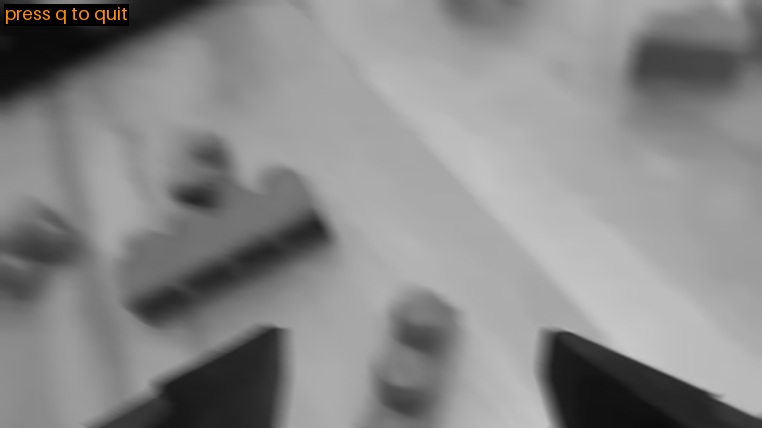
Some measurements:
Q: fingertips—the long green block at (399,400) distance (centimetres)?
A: Approx. 14.6 cm
